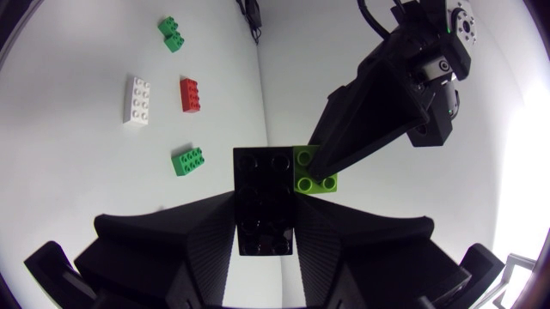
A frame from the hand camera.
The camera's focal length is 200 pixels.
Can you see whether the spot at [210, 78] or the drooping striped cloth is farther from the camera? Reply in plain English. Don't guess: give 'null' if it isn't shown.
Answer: null
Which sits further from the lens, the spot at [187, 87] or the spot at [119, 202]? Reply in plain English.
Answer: Between the spot at [119, 202] and the spot at [187, 87], the one lying at greater depth is the spot at [187, 87].
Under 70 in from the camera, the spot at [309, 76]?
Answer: Yes
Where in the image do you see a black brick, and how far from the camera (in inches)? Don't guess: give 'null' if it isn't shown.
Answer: [264, 202], 3.9 in
